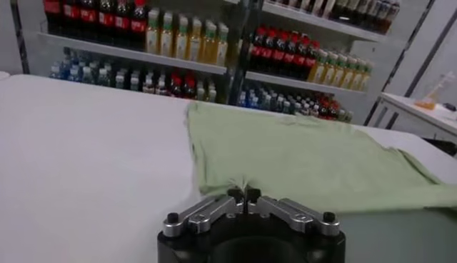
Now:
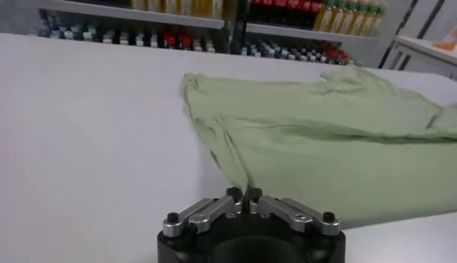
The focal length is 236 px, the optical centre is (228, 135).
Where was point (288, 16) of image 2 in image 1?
[285, 68]
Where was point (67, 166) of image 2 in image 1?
[79, 191]
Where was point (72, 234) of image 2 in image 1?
[79, 246]
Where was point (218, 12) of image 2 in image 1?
[222, 60]
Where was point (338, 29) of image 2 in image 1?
[329, 82]
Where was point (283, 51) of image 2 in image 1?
[279, 98]
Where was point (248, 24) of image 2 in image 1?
[247, 72]
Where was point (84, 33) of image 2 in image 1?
[100, 70]
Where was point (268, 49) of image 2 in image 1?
[265, 95]
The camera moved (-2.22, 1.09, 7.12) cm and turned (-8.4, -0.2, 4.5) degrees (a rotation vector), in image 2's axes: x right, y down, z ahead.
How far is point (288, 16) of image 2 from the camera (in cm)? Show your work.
In image 1: (285, 68)
Lens distortion: small
Without the rotation = (285, 68) rotated by (8.4, 0.2, -4.5) degrees = (282, 24)
Parallax in y = 24 - 16 = 8 px, too small to triangulate
Depth by eye ~ 125.8 cm
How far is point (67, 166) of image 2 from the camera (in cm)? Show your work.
In image 1: (79, 191)
Lens distortion: small
Without the rotation = (79, 191) rotated by (8.4, 0.2, -4.5) degrees = (87, 166)
Parallax in x = 87 - 67 = 20 px
Pixels from centre = 87 - 228 = -141 px
Depth = (focal length * move right - pixels from centre * move ahead) / parallax = (236 * (-2.22) - (-141) * 7.12) / 20 = (-523.92 - (-1003.92)) / 20 = 480 / 20 = 24.0 cm
